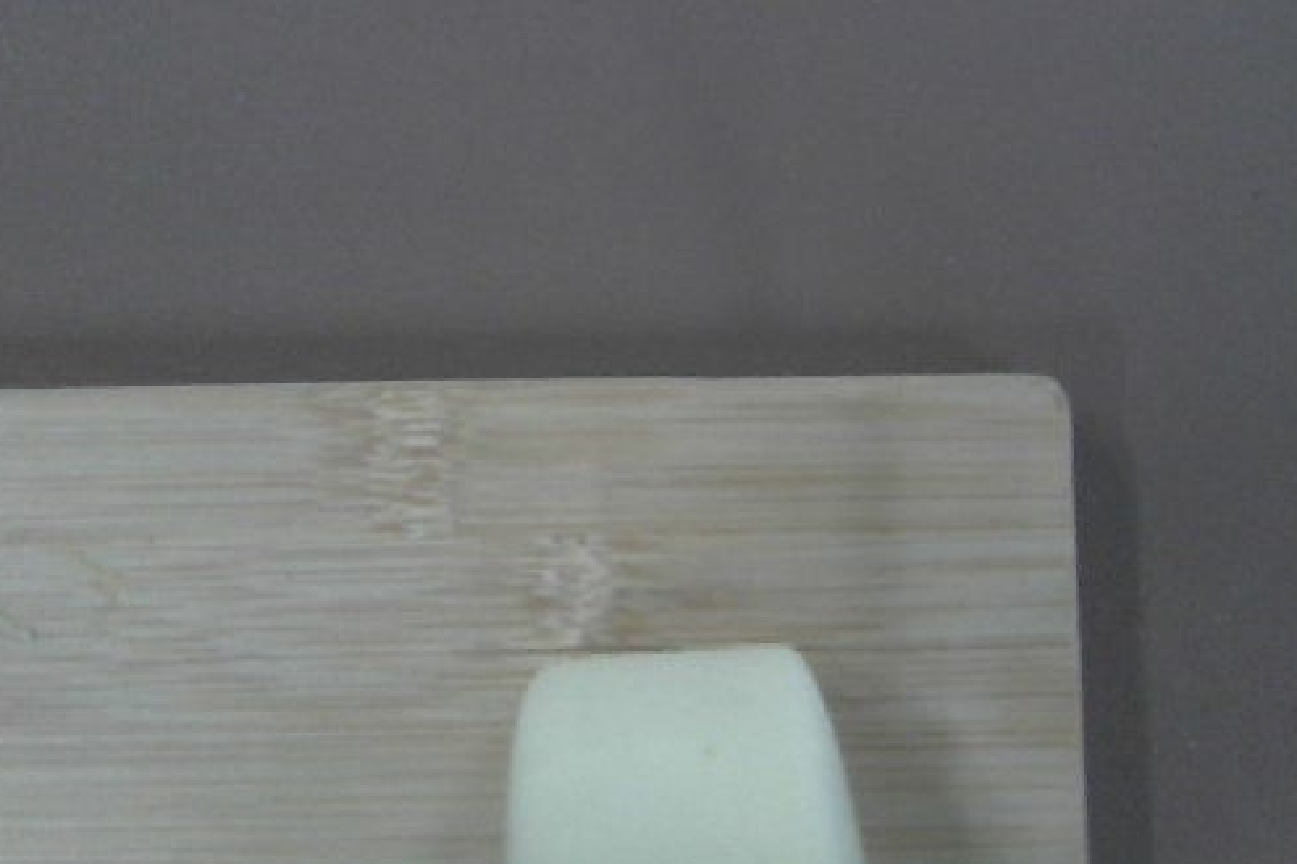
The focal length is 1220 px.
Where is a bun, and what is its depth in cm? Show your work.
Location: (686, 797)
Edges: (508, 794), (851, 794)
Apparent size = 851 - 508 = 343 px
Physical size ~ 3.8 cm
Distance from the camera = focal length * physical size / apparent size = 1220 * 3.8 / 343 = 13.5 cm
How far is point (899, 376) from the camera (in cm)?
17.2
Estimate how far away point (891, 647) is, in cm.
15.3
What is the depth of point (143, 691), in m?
0.15
